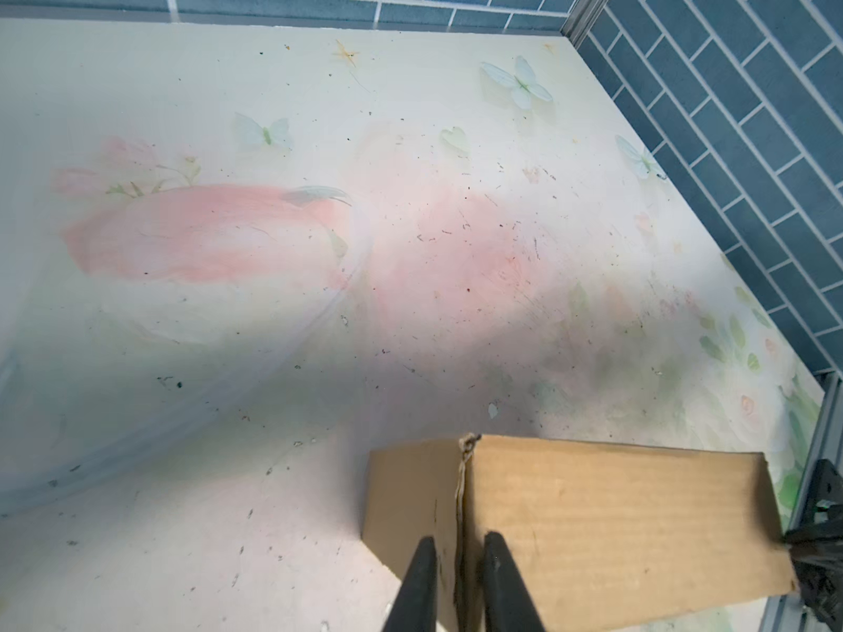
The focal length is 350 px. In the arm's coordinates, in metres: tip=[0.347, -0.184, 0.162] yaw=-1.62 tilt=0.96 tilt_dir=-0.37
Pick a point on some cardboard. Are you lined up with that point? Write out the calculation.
Cardboard: at (641, 534)
Where the gripper would land if lowered straight down: (451, 550)
Error right in the picture ≈ 0.071 m
Error up in the picture ≈ 0.001 m
Picture right, in the arm's axes = (cos(yaw), sin(yaw)) = (cos(-1.62), sin(-1.62)) = (-0.049, -0.999)
Picture up, in the arm's axes = (-sin(yaw), cos(yaw)) = (0.999, -0.049)
Move = error right · picture right + error up · picture up = 0.071 · (-0.049, -0.999) + 0.001 · (0.999, -0.049) = (-0.002, -0.071) m
Target = tip + move = (0.347, -0.184) + (-0.002, -0.071) = (0.345, -0.255) m
Distance to move = √((-0.002)² + (-0.071)²) = 0.071 m
Lined up (within 0.02 m)? 0.071 ≥ 0.02, so no
